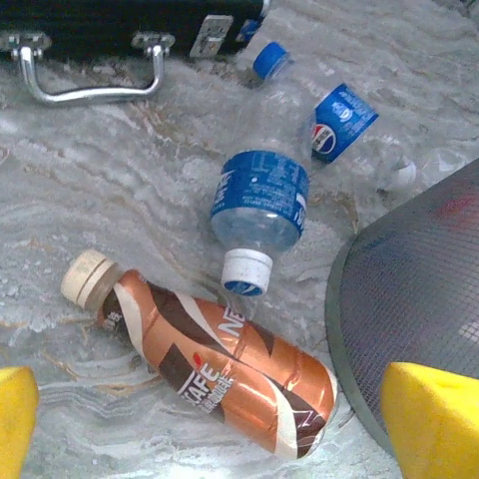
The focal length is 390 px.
Suppose you skip the blue cap located at 270,60 except when it is nearer the camera than the cream cap located at 87,279. Do you skip the blue cap located at 270,60?
yes
Want the cream cap located at 87,279 farther from the image centre? Push it from which side, left or right?
right
Suppose the cream cap located at 87,279 is dragged straight away from the blue cap located at 270,60. Which way does it move in the camera's view, left or right?
left
If the picture loses rows of pixels from its bottom, does the cream cap located at 87,279 outlast the blue cap located at 270,60?
no
